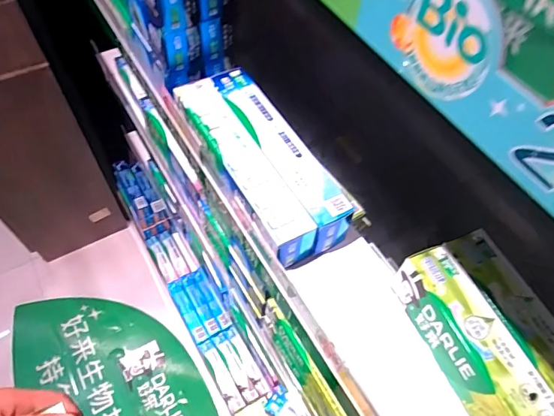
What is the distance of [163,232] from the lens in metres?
1.361

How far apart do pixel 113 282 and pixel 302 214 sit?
131.2 cm

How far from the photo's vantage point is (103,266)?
5.130ft

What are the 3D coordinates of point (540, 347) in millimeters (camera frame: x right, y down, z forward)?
(214, 114, 366)

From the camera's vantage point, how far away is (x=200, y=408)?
4.201ft

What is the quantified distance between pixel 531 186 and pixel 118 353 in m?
1.393

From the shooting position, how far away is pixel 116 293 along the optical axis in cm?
156.7

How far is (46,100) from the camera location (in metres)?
1.154

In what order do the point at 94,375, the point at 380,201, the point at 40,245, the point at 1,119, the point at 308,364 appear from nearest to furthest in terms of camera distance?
the point at 308,364 → the point at 380,201 → the point at 1,119 → the point at 94,375 → the point at 40,245

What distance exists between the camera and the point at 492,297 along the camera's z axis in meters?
0.391

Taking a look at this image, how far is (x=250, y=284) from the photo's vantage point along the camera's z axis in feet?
2.126

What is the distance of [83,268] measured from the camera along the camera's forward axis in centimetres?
155.2

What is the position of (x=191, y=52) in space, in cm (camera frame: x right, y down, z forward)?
(-9.9, -17.9, 52.0)

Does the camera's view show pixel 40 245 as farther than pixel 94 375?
Yes

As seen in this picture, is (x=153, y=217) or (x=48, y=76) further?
(x=153, y=217)

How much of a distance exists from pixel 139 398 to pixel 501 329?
1.187 meters

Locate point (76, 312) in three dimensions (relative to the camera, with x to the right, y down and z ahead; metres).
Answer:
(-0.644, 0.336, 1.441)

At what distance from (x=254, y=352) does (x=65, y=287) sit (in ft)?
3.110

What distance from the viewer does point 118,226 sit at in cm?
154.2

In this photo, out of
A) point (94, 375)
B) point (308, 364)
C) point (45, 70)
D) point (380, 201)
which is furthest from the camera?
point (94, 375)

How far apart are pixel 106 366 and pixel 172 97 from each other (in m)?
1.094

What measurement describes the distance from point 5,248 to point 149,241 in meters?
0.577

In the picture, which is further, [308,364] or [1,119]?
[1,119]
